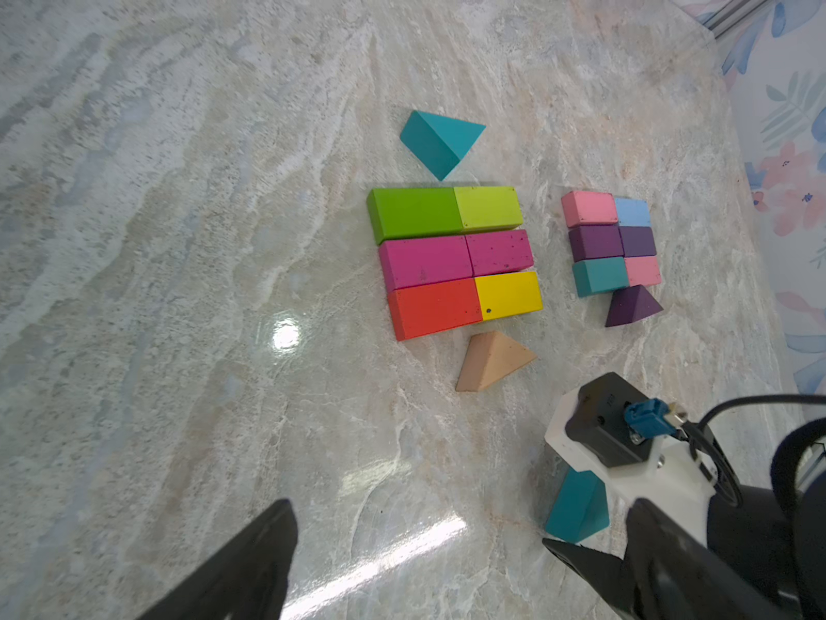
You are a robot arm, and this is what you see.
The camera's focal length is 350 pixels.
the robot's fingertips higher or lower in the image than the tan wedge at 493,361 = lower
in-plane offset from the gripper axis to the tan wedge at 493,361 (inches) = 0.8 right / 1.5 down
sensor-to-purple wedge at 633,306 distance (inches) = 12.7
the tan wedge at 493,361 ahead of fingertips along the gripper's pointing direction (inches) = 4.9
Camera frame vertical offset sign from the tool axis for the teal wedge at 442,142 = up
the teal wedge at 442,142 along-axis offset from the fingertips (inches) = 7.6
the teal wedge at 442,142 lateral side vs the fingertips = left
